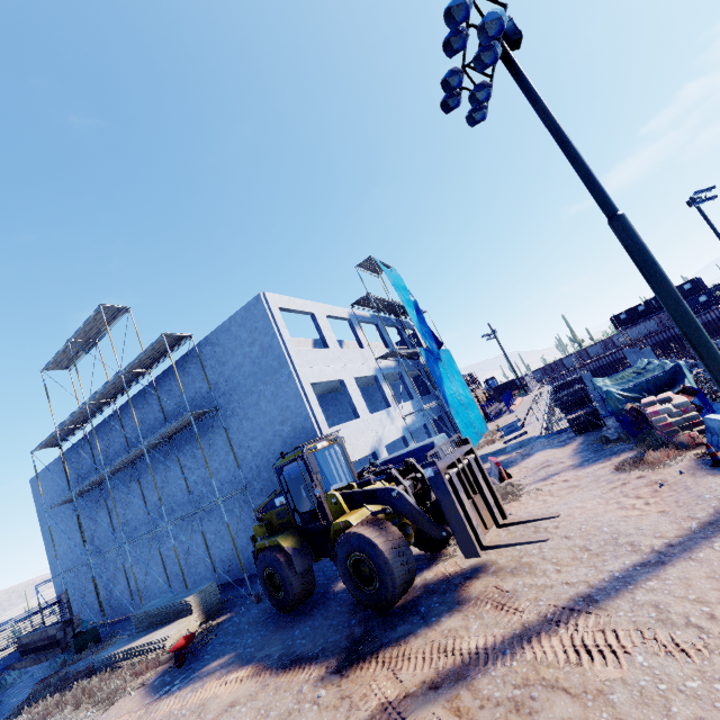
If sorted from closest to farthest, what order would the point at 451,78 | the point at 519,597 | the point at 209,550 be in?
the point at 519,597, the point at 451,78, the point at 209,550

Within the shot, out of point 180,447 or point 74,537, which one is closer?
point 180,447

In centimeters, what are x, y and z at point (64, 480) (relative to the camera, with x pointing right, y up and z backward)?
(-2132, -873, -2598)

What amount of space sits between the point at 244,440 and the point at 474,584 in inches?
492

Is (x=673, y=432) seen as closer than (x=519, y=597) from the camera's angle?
No

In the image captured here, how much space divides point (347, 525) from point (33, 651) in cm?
2623

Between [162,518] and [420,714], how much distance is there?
2006cm

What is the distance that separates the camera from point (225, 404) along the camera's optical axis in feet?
58.7

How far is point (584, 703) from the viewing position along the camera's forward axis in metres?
4.16

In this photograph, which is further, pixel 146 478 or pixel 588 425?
pixel 146 478

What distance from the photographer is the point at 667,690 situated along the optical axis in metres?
3.92

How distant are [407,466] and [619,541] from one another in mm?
4711

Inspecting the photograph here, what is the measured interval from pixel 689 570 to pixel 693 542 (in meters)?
0.83

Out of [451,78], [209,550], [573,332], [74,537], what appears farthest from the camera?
[573,332]

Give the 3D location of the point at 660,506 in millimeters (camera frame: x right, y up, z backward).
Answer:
(6479, -3161, -7750)

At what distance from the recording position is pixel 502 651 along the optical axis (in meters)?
5.49

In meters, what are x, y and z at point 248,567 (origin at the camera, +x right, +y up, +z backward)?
(-5.41, -10.04, -17.41)

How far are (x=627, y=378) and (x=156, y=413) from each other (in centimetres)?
2362

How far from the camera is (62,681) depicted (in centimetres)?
1455

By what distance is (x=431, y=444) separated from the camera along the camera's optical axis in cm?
1341

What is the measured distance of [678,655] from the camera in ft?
13.9

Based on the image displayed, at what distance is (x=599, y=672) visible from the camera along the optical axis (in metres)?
4.45

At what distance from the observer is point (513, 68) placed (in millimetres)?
8406
